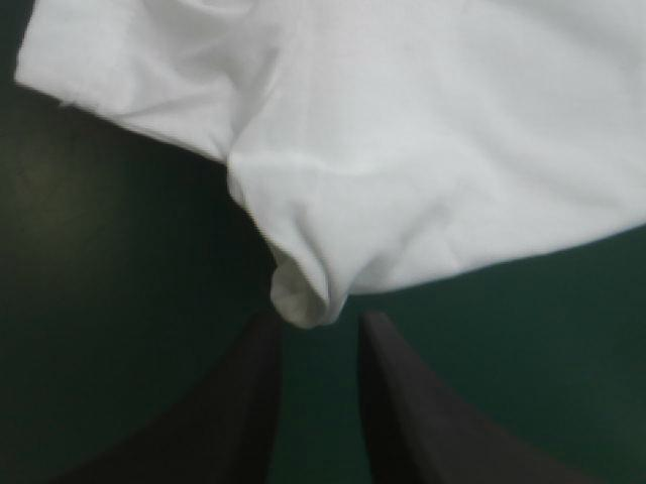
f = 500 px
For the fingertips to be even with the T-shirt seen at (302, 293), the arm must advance 5 cm.
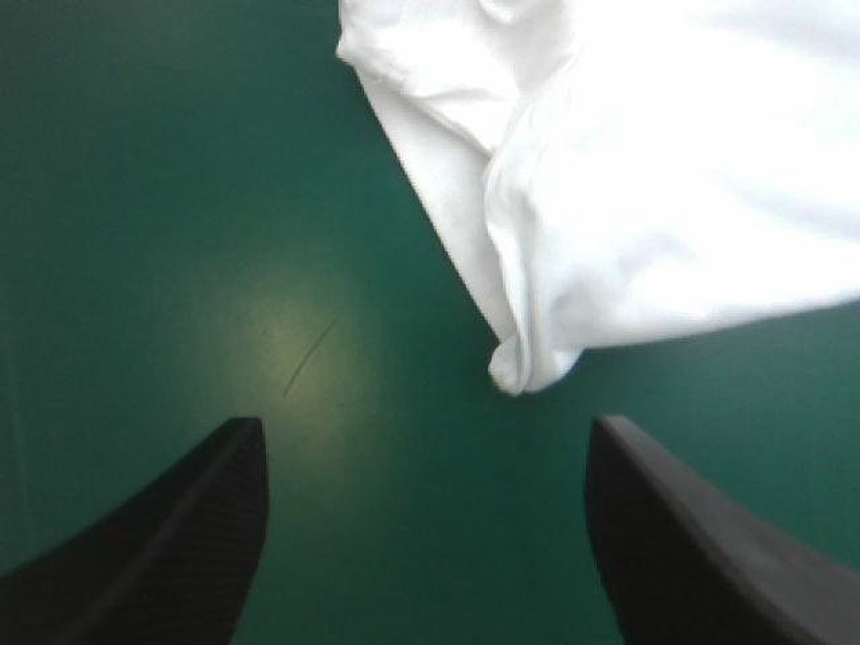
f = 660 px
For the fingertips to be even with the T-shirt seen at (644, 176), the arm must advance 9 cm.
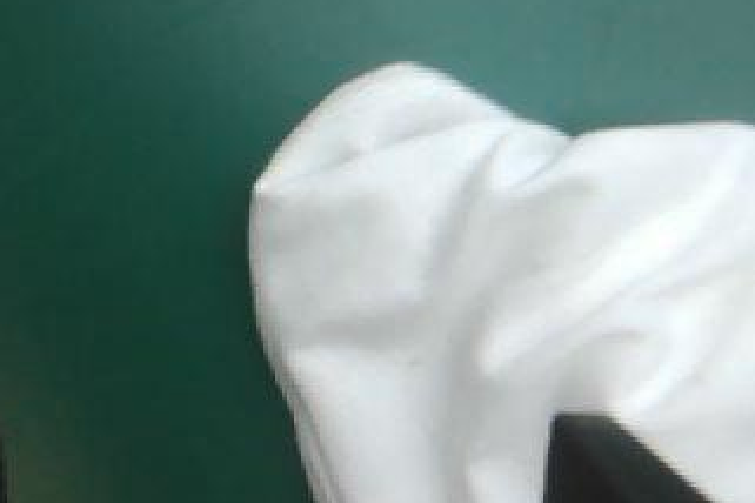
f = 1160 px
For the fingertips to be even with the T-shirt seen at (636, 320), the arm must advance 12 cm.
